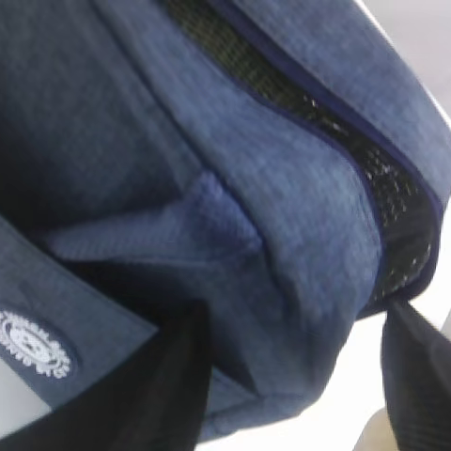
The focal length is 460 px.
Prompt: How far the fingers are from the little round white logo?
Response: 8.5 centimetres.

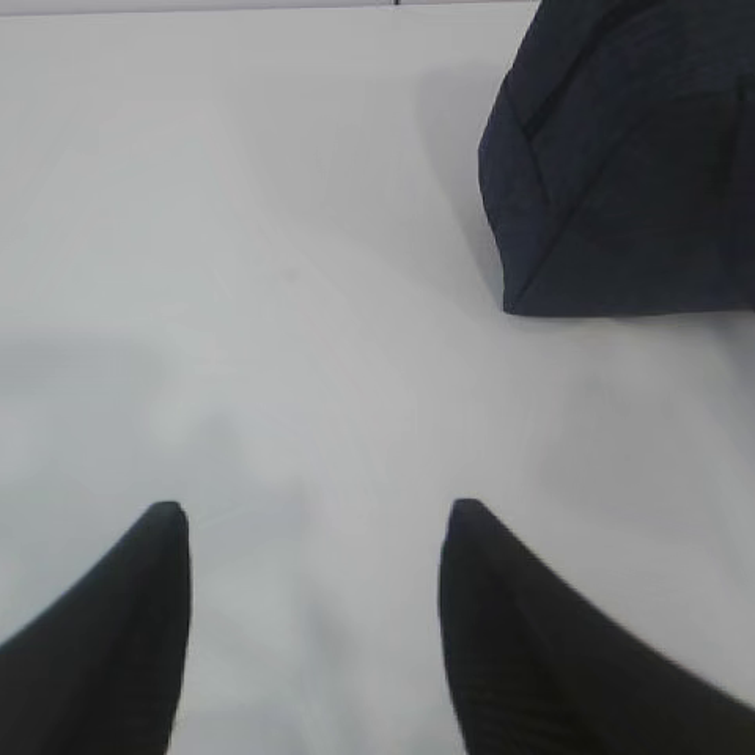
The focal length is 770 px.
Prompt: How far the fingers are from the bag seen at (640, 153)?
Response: 23.5 centimetres.

